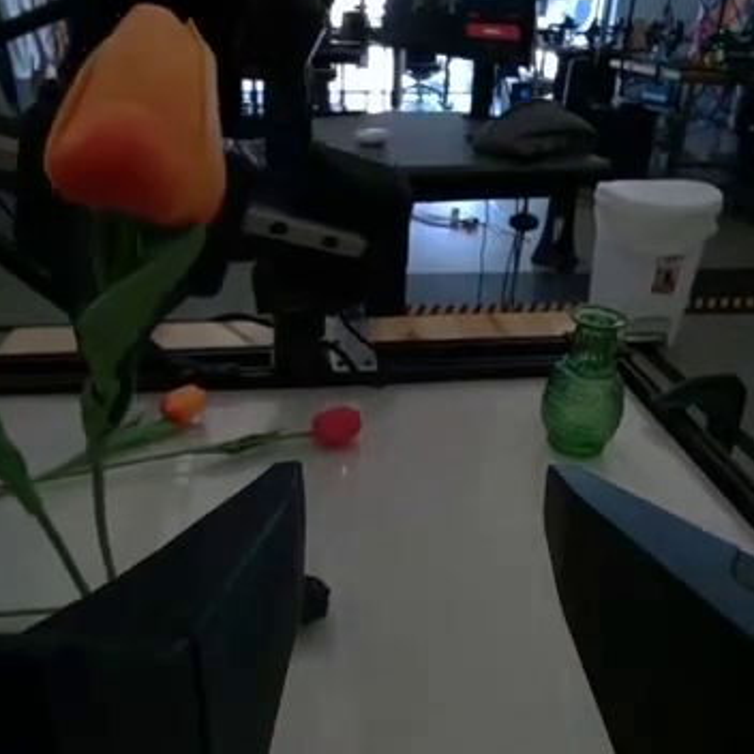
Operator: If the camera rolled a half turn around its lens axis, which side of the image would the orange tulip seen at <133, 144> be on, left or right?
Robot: right
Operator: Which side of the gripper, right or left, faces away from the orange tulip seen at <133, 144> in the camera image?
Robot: right
